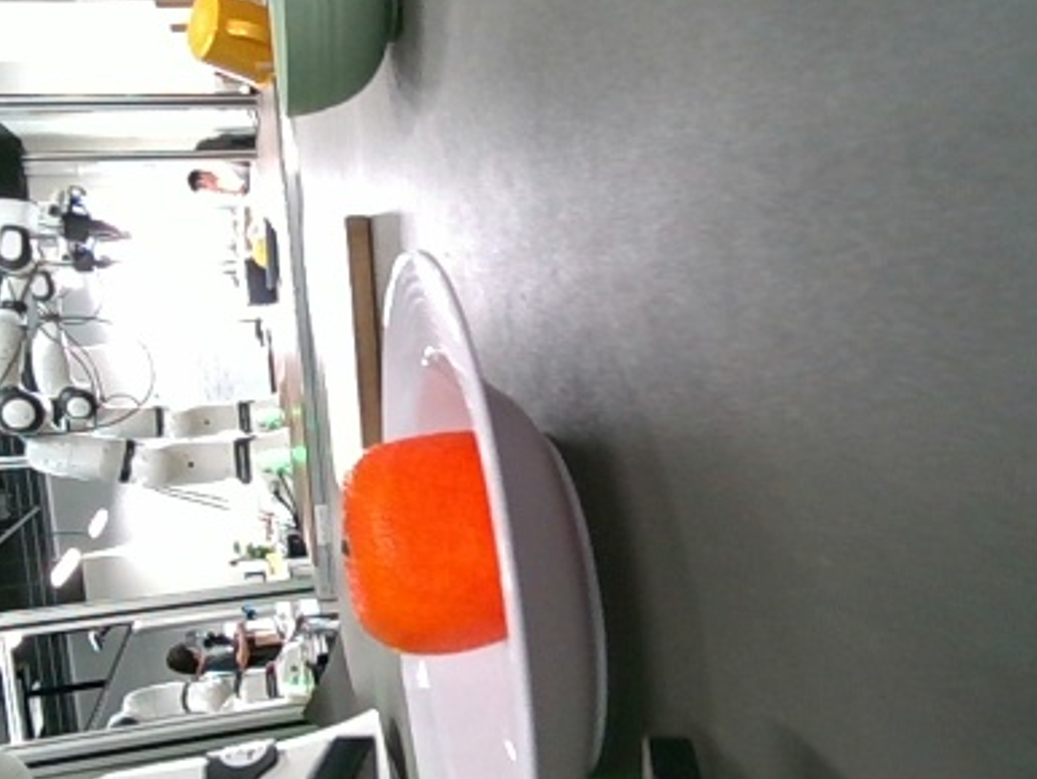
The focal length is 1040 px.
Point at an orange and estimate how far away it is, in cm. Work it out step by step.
Position in the image: (425, 541)
Edges: (404, 439), (435, 654)
Size in pixels = sqrt((435 - 404)**2 + (654 - 439)**2) = 217 px
Actual size ~ 6.1 cm
Depth = focal length * actual size / size in pixels = 1040 * 6.1 / 217 = 29.2 cm
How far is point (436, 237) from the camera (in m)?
0.448
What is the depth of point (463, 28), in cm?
36.6
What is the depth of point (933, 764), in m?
0.138
